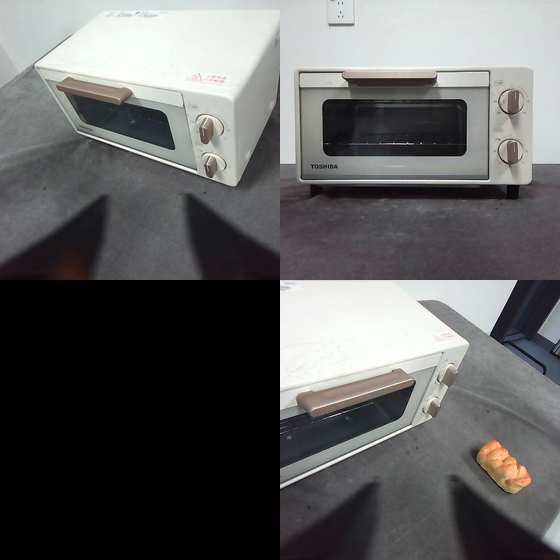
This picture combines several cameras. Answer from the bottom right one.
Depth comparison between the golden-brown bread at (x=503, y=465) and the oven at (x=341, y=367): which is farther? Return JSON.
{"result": "golden-brown bread"}
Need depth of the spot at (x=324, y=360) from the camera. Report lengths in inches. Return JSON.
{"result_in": 11.0}
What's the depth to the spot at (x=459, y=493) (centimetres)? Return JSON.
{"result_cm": 9.9}
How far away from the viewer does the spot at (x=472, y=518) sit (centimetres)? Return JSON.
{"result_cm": 8.7}
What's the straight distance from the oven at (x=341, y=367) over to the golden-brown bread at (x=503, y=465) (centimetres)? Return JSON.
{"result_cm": 35.6}
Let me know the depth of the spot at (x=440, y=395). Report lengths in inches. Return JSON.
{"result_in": 19.3}
